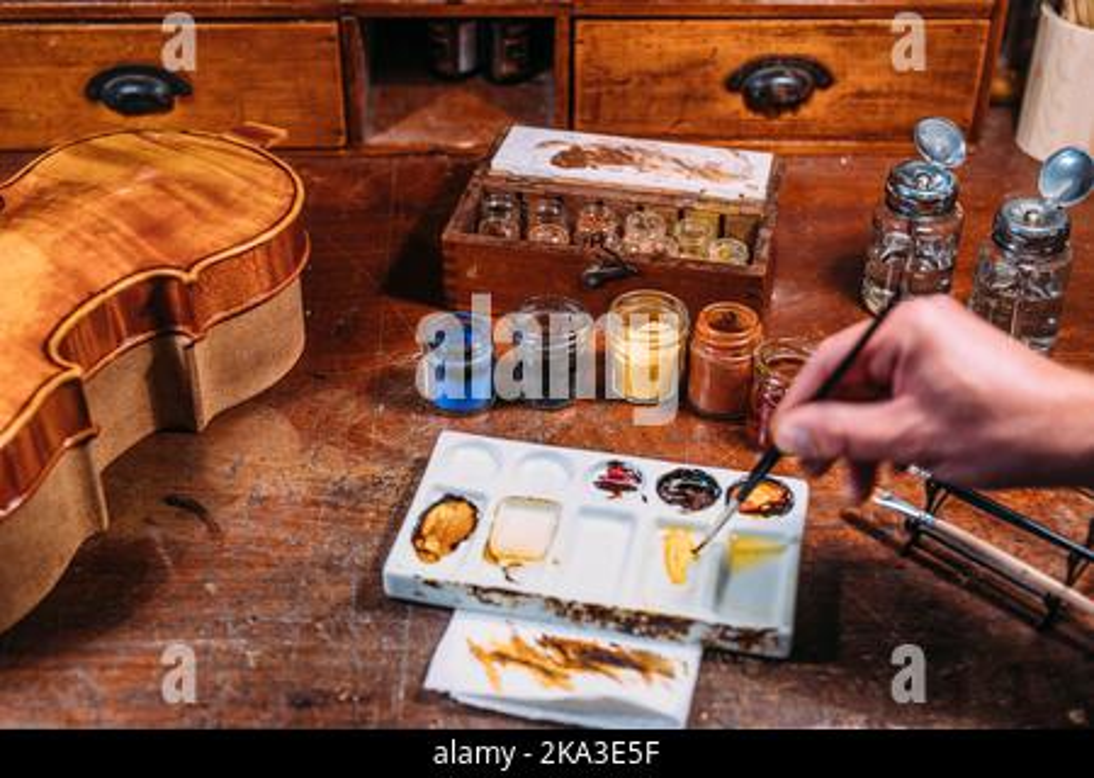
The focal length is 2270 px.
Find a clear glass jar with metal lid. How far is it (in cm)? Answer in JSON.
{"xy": [917, 222], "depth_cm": 122.4}
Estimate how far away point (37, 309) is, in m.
1.09
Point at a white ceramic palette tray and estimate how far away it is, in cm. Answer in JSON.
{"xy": [594, 545], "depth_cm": 107.9}
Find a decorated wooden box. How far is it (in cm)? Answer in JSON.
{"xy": [613, 222], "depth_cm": 124.6}
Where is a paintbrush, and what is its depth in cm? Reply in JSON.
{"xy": [774, 448], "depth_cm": 102.8}
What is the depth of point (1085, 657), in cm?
103.7
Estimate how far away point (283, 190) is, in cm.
118.9
